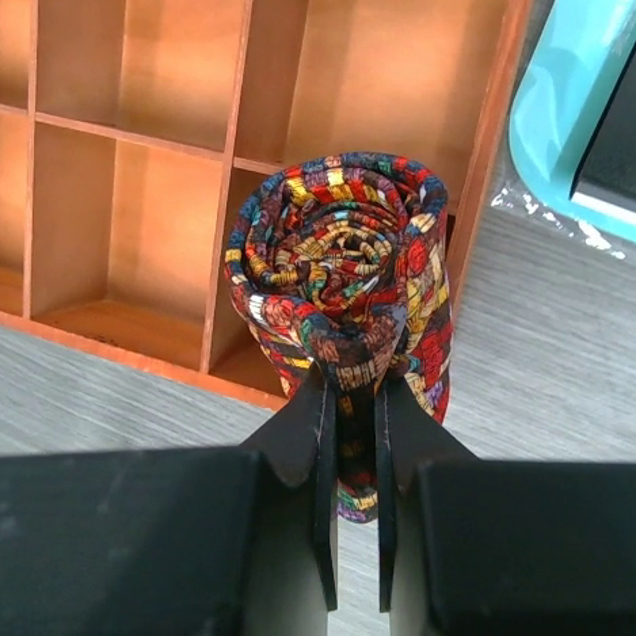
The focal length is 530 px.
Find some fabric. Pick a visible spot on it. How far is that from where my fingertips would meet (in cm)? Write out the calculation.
Where the fingertips would meet: pixel (360, 374), depth ≈ 14.9 cm
Fabric: pixel (334, 256), depth ≈ 15.1 cm
Ahead = object depth - fingertip depth = 15.1 - 14.9 = 0.2 cm
Right of the fingertips ≈ -0.8 cm
Down from the fingertips ≈ -3.3 cm
Straight-line distance = √(ahead² + right² + down²) = √(0.2² + (-0.8)² + (-3.3)²) = 3.4 cm
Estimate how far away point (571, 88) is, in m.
0.19
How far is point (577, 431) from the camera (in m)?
0.22
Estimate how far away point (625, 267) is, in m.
0.20
